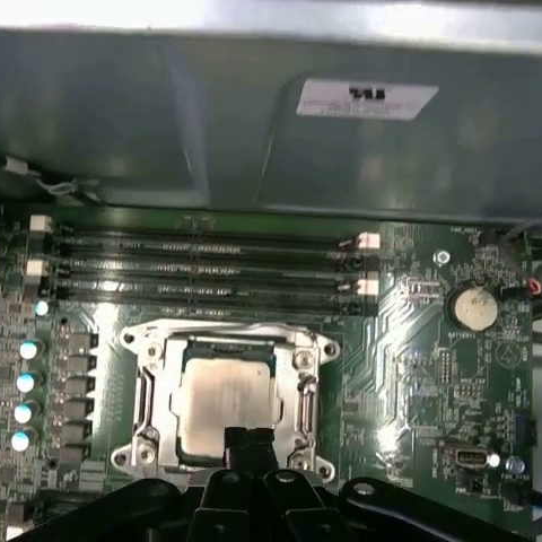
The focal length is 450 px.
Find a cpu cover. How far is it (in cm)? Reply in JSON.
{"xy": [156, 390], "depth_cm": 20.4}
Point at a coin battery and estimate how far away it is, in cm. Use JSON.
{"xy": [473, 306], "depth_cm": 20.5}
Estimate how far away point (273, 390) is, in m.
0.202
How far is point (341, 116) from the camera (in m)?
0.117
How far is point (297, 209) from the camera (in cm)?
21.1
